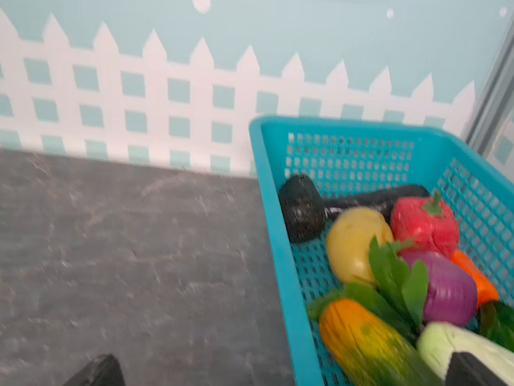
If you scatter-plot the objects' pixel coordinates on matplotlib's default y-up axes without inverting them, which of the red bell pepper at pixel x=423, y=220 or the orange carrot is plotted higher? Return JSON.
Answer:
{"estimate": "the orange carrot"}
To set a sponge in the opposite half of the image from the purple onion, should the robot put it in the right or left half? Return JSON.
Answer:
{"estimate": "left"}
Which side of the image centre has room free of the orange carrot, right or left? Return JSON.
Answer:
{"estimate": "left"}
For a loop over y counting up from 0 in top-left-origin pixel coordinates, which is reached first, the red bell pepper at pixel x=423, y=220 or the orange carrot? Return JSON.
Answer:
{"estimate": "the red bell pepper"}
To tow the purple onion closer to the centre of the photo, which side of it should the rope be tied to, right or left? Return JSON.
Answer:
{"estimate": "left"}
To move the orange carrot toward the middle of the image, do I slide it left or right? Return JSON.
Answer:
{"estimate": "left"}
